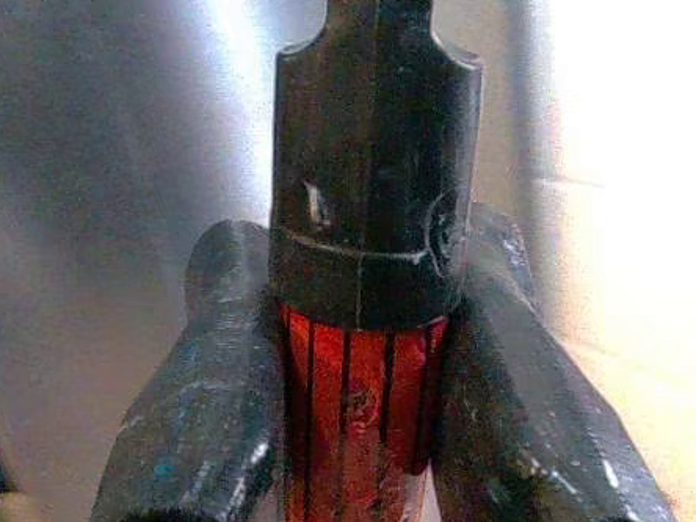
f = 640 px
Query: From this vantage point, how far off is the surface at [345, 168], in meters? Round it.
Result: 0.06 m
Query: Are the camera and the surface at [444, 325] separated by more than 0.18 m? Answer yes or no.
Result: no
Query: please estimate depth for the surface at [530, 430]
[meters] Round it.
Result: 0.06 m
